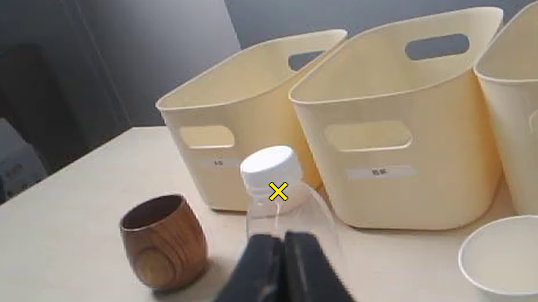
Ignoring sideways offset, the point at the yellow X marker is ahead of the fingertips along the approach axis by 9 inches.
